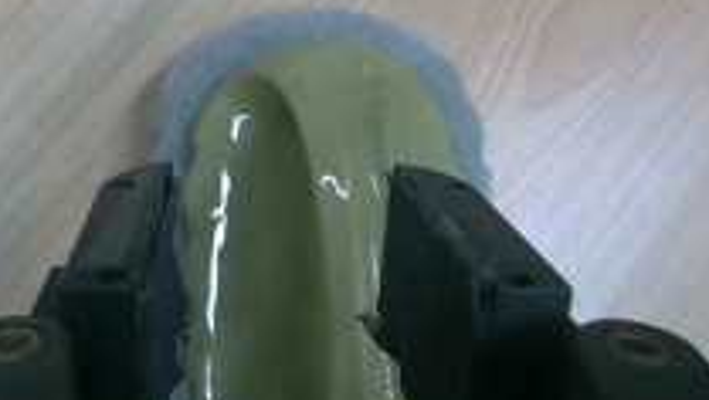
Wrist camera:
<question>Identify whichever of the surface at x=707, y=333 and the surface at x=191, y=340 lies farther from the camera. Reply in plain English.</question>
<answer>The farther one is the surface at x=707, y=333.</answer>
<question>Camera-to-surface at x=283, y=286 range? (Unit: cm) Roughly is fine. Reply in plain English.</question>
<answer>Around 15 centimetres.</answer>
<question>Which is closer to where the photo was taken from, the surface at x=418, y=228 or the surface at x=266, y=384? Reply in plain English.</question>
<answer>Should be the surface at x=418, y=228.</answer>
<question>Does the surface at x=415, y=106 fall at a range of less than 24 centimetres from the camera? (yes/no)</question>
<answer>yes</answer>
